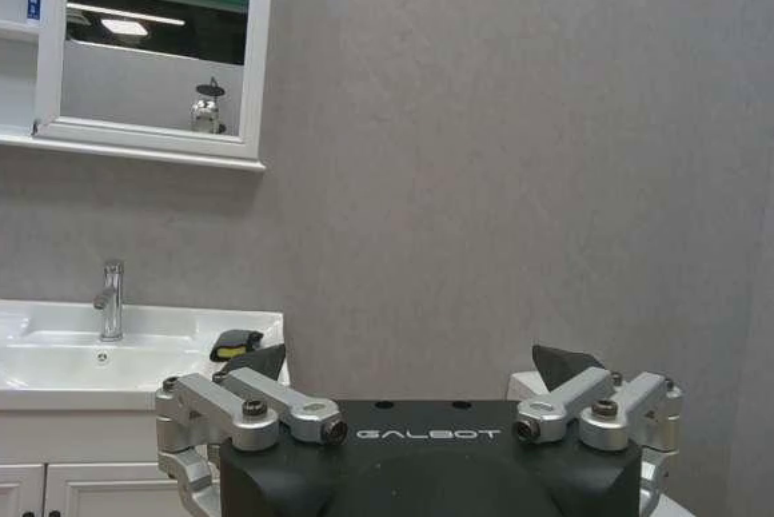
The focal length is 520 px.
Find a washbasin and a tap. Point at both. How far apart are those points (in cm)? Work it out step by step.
Washbasin: pixel (34, 354), depth ≈ 113.4 cm
Tap: pixel (107, 301), depth ≈ 118.6 cm
Offset in the image plane ≈ 17.5 cm
Depth offset = 118.6 - 113.4 = 5.2 cm
Total distance = √(offset in the image plane² + depth offset²) = √(17.5² + 5.2²) = 18.3 cm
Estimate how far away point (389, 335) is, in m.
1.445
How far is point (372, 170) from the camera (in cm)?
137.9
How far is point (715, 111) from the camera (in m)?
1.564
